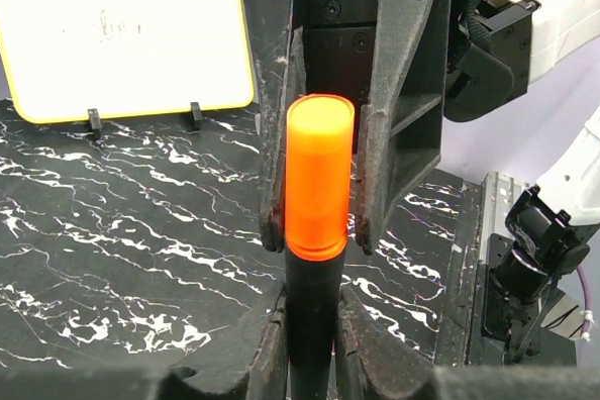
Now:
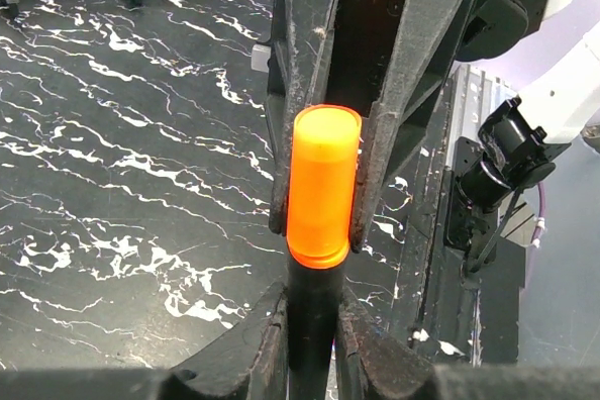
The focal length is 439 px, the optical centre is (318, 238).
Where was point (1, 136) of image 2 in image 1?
[67, 227]
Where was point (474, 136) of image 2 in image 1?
[505, 232]
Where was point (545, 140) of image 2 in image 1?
[571, 223]
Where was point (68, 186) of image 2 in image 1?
[116, 269]
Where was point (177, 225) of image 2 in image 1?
[210, 306]
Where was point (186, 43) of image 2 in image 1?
[233, 157]
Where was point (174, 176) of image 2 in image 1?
[212, 263]
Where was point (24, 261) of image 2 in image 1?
[66, 332]
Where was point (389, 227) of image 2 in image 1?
[422, 316]
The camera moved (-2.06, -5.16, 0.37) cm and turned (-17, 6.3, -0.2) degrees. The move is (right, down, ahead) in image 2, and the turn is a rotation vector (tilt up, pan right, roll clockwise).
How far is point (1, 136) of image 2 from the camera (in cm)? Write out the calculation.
Same point in image 1: (67, 227)
Lens distortion: small
Corrected for the turn = (67, 227) rotated by (17, -6.3, 0.2) degrees = (-19, 84)
Disparity in y = 84 - 136 = -52 px
Pixels from centre = 84 - 238 = -154 px
Depth = (focal length × move down - pixels from centre × move ahead) / disparity = (439 × (-5.16) - (-154) × 0.37) / (-52) = (-2265.24 - (-56.98)) / (-52) = -2208.26 / (-52) = 42.5 cm
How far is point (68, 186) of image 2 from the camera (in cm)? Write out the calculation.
Same point in image 1: (116, 269)
Lens distortion: small
Corrected for the turn = (116, 269) rotated by (17, -6.3, 0.2) degrees = (48, 134)
Disparity in y = 134 - 186 = -52 px
Pixels from centre = 134 - 238 = -104 px
Depth = (focal length × move down - pixels from centre × move ahead) / disparity = (439 × (-5.16) - (-104) × 0.37) / (-52) = (-2265.24 - (-38.48)) / (-52) = -2226.76 / (-52) = 42.8 cm
